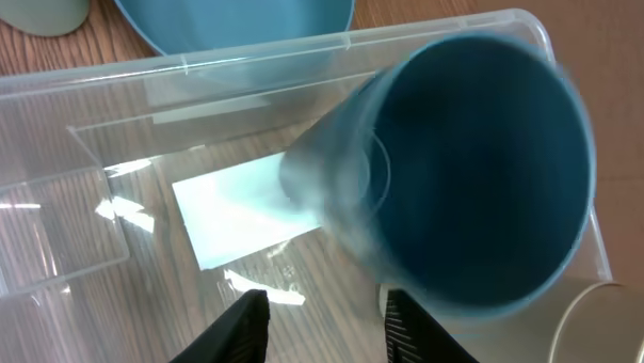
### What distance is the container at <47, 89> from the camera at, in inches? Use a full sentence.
The estimated depth of the container at <47, 89> from the camera is 5.0 in.

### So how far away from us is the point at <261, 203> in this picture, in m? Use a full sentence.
In this image, the depth of the point at <261, 203> is roughly 0.286 m.

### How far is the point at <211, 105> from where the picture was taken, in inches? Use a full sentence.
Seen from the camera, the point at <211, 105> lies at a depth of 7.6 in.

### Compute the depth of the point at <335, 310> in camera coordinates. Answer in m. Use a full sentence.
The point at <335, 310> is at a depth of 0.303 m.

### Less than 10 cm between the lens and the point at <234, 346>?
yes

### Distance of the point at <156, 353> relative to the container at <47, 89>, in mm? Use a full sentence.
Taking depth into account, the container at <47, 89> and the point at <156, 353> are 203 mm apart.

